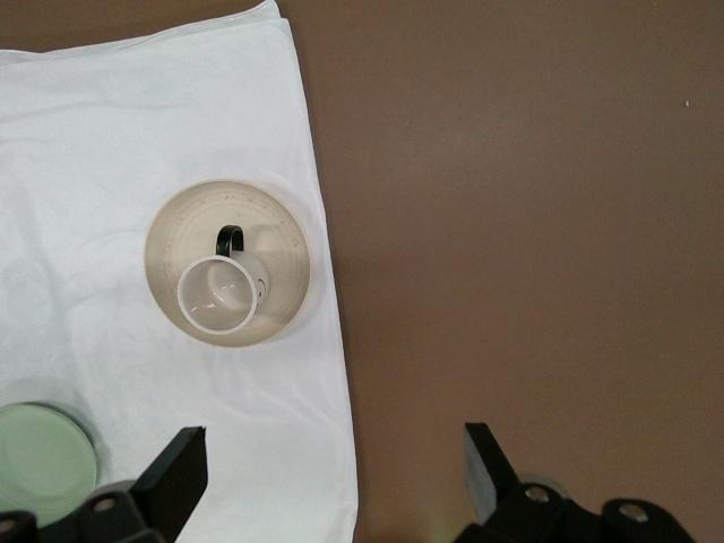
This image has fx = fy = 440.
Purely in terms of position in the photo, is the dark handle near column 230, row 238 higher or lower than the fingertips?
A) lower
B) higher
B) higher
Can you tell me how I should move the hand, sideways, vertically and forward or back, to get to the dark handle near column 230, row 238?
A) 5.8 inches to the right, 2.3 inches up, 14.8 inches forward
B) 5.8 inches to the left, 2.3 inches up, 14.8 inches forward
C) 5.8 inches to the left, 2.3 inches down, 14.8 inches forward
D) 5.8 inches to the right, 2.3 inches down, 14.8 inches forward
B) 5.8 inches to the left, 2.3 inches up, 14.8 inches forward
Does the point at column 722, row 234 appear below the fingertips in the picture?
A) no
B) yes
A) no
